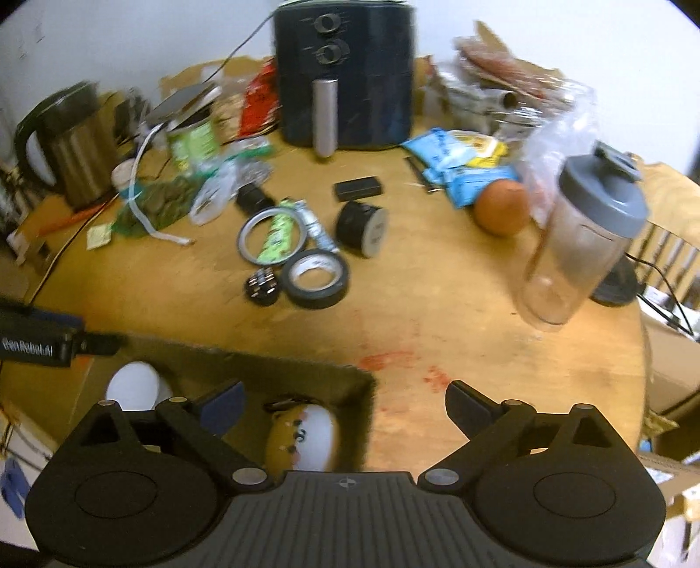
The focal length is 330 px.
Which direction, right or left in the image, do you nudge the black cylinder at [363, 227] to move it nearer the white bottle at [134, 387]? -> Left.
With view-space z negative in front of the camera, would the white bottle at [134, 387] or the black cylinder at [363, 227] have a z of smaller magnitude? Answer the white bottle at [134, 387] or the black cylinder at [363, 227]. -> The white bottle.
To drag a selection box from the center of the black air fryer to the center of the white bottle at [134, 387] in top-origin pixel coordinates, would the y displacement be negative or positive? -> Positive.
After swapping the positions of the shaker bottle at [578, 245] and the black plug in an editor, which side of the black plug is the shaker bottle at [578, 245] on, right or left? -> Left.
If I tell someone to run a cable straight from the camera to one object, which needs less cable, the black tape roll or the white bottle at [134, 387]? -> The white bottle.
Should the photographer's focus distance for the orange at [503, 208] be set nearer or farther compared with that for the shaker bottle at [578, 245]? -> Farther.
